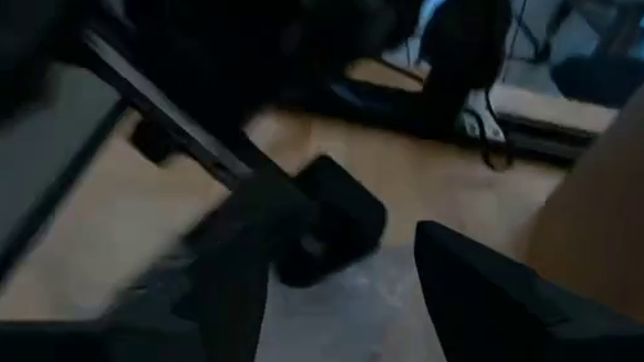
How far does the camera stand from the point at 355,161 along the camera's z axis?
1.470 ft

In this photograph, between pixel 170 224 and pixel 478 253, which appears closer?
pixel 478 253

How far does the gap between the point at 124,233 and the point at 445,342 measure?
1.019 feet

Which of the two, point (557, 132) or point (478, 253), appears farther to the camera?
point (557, 132)

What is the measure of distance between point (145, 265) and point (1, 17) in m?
0.23

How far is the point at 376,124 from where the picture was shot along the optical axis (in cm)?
48.6

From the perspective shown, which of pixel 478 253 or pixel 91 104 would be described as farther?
pixel 91 104

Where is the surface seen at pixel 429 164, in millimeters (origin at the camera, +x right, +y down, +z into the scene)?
(121, -19, 470)

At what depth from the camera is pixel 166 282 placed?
6.9 cm

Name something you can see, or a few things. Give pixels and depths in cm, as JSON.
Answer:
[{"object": "wrap", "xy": [326, 317], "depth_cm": 32.9}]

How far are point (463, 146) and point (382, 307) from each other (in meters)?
0.24

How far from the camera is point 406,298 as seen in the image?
36.0cm

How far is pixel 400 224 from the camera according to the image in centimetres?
40.4

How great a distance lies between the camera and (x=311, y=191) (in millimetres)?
153

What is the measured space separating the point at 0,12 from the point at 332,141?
357 mm

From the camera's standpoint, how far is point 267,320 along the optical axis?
1.032ft

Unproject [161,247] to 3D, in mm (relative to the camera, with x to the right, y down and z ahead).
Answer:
(-132, 55, 335)

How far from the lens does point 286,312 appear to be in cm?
32.3
